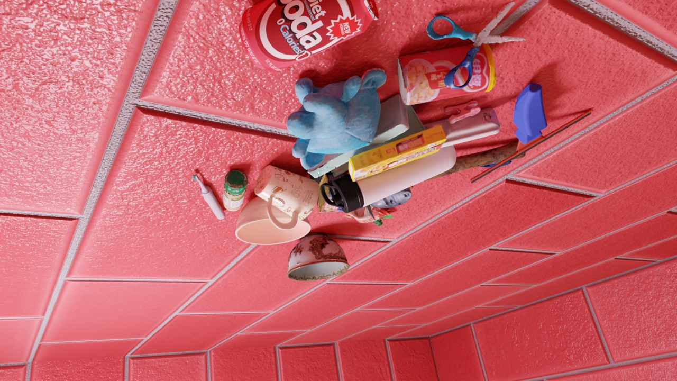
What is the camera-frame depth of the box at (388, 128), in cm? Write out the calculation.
Edges: (307, 171), (420, 120)
True size across the line of sight ≈ 20.2 cm
Apparent size = √((420 − 307)² + (171 − 120)²) = 124 px
Focal length ≈ 490 px
Depth = focal length × true size ÷ apparent size = 490 × 20.2 ÷ 124 = 79.8 cm
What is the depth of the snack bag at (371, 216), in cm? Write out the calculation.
Edges: (345, 213), (392, 216)
True size across the line of sight ≈ 11.1 cm
Apparent size = √((392 − 345)² + (216 − 213)²) = 47 px
Depth = focal length × true size ÷ apparent size = 490 × 11.1 ÷ 47 = 115.7 cm
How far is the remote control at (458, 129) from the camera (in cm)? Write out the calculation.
Edges: (426, 128), (494, 110)
True size across the line of sight ≈ 11.9 cm
Apparent size = √((494 − 426)² + (128 − 110)²) = 70 px
Depth = focal length × true size ÷ apparent size = 490 × 11.9 ÷ 70 = 83.3 cm
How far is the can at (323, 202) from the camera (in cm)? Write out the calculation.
Edges: (323, 174), (336, 212)
True size across the line of sight ≈ 7.6 cm
Apparent size = √((336 − 323)² + (212 − 174)²) = 40 px
Depth = focal length × true size ÷ apparent size = 490 × 7.6 ÷ 40 = 93.1 cm
